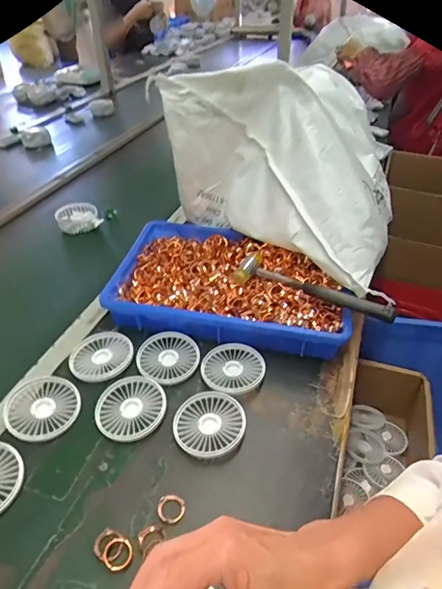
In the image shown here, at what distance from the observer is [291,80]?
0.652 m

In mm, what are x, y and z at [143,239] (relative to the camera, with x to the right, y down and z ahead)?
(-139, -98, 731)

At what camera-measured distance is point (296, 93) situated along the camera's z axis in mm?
657

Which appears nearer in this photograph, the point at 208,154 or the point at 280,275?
the point at 280,275

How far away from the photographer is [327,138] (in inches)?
24.89

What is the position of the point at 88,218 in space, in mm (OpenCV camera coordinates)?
(-289, -165, 891)

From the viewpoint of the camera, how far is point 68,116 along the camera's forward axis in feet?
4.868

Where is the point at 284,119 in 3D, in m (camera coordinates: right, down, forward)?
(0.103, -0.282, 0.660)

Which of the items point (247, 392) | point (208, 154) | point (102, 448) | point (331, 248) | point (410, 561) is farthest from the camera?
point (208, 154)

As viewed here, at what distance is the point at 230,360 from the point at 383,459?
1.583 feet

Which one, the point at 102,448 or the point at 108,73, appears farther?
the point at 108,73

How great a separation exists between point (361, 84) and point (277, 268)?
1109mm

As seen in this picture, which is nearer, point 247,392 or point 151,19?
point 247,392

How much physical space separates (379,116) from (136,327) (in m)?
1.303

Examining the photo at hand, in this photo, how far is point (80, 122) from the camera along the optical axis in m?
1.466

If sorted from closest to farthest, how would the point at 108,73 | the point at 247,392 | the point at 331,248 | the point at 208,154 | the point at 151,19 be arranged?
the point at 247,392
the point at 331,248
the point at 208,154
the point at 108,73
the point at 151,19

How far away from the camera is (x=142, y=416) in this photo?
1.668ft

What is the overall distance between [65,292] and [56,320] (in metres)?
0.061

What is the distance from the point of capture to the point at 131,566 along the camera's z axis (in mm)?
395

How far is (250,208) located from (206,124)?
0.153 m

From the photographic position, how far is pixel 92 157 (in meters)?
1.199

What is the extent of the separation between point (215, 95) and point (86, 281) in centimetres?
45.5

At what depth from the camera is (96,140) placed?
1.474 m
